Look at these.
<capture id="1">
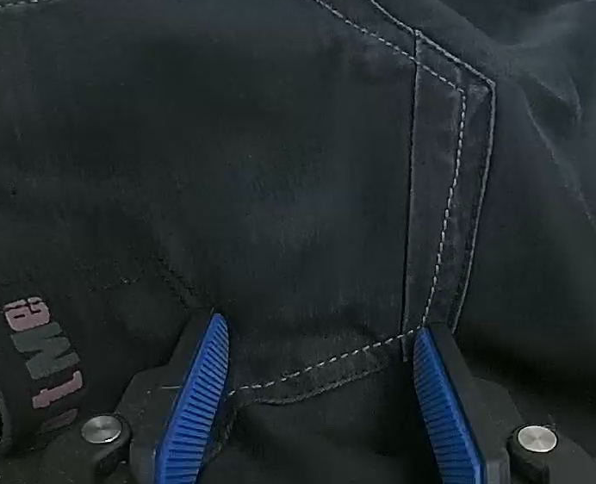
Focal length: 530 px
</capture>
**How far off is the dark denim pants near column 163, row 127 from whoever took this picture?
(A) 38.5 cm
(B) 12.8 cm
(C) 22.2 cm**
B

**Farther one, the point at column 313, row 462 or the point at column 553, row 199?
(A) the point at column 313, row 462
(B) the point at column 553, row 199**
B

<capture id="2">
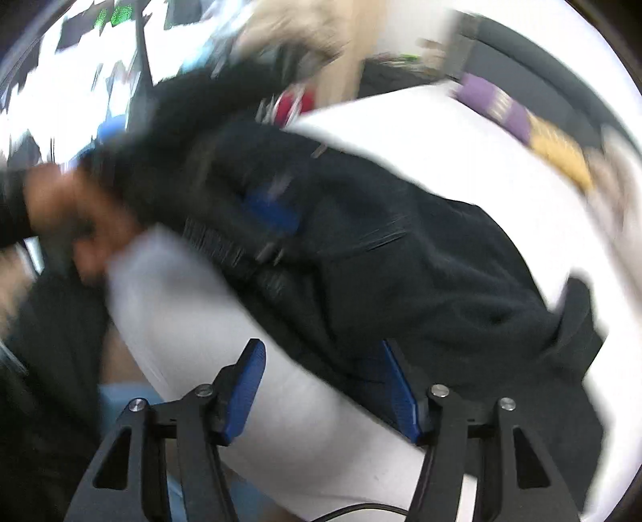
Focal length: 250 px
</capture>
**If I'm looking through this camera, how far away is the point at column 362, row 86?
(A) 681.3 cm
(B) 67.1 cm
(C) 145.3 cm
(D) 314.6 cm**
C

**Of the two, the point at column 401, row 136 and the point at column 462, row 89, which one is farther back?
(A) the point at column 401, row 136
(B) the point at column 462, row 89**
B

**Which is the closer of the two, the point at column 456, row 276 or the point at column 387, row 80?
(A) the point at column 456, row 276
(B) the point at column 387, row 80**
A

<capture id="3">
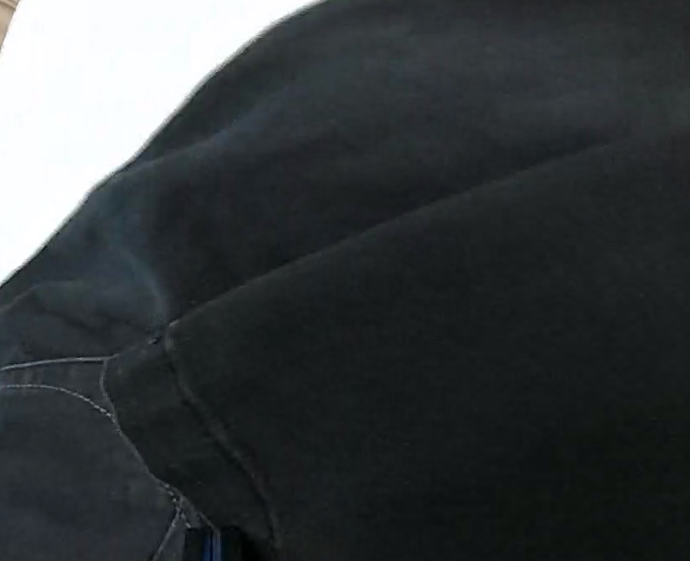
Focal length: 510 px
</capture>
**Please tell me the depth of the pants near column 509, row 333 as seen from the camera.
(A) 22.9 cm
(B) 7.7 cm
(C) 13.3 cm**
B

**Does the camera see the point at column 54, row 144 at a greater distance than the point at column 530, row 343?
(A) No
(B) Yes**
B

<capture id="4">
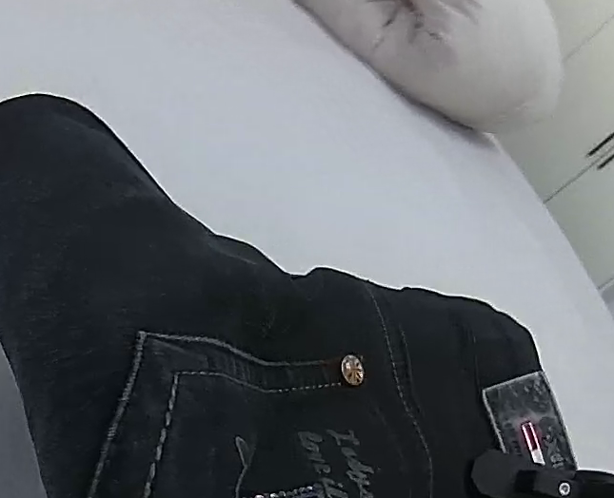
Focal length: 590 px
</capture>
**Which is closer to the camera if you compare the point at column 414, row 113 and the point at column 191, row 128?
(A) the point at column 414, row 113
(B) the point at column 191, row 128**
B

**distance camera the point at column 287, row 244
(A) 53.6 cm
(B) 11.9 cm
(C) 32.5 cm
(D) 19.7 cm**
A

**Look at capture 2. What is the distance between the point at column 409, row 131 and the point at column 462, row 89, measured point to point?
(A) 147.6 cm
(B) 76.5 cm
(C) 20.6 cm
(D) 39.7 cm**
B

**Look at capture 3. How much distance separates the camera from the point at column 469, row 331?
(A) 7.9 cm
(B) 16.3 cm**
A

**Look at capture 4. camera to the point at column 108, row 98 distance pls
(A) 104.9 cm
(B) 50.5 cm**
B

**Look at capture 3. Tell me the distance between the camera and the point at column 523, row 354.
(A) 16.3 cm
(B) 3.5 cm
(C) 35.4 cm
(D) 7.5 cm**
D

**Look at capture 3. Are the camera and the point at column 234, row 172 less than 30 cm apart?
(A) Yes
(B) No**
A

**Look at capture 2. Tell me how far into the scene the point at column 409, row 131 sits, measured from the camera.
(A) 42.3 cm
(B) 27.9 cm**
A

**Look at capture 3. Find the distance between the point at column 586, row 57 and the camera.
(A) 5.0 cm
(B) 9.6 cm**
B

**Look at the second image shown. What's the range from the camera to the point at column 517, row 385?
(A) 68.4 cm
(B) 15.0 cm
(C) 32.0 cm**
B

